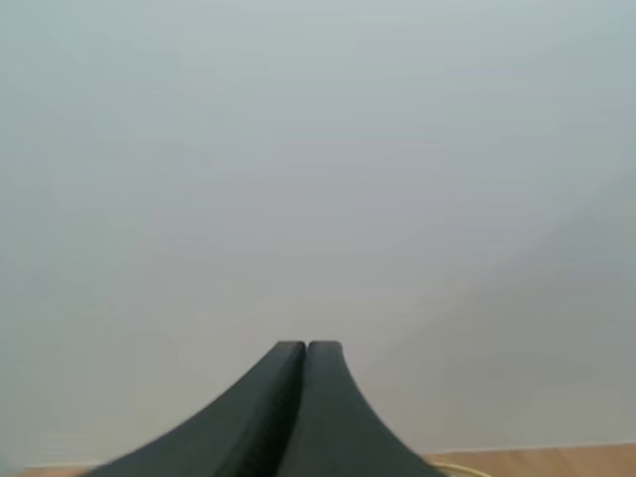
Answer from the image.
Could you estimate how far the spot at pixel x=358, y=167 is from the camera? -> Roughly 48.9 centimetres from the viewpoint.
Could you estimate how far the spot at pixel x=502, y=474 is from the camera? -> Roughly 53.1 centimetres from the viewpoint.
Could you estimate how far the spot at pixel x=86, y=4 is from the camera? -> Roughly 45.6 centimetres from the viewpoint.
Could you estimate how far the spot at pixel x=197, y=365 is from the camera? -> Roughly 55.3 centimetres from the viewpoint.
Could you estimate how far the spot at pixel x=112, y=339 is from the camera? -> Roughly 54.8 centimetres from the viewpoint.
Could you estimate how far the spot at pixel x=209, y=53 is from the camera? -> Roughly 46.4 centimetres from the viewpoint.
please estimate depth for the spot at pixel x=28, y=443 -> The spot at pixel x=28, y=443 sits about 58.7 centimetres away.
